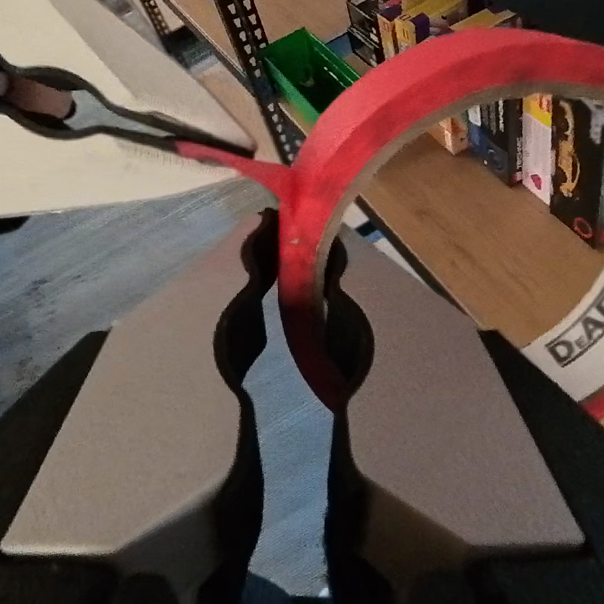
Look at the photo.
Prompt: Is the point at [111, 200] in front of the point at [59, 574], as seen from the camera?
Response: no

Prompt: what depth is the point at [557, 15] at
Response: Roughly 327 millimetres.

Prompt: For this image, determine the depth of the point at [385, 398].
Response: 84 millimetres.

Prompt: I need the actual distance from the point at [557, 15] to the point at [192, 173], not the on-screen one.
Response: That's roughly 304 millimetres.

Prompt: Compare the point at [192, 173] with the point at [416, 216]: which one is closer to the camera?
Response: The point at [192, 173] is nearer.

